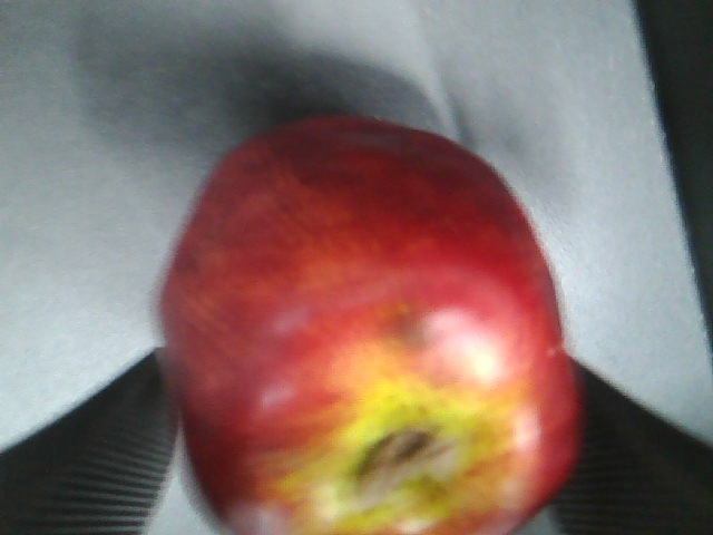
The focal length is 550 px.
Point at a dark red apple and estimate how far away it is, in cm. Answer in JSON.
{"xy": [370, 367], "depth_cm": 7.8}
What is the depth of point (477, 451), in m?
0.09
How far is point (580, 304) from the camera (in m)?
0.15
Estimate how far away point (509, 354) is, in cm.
8.0
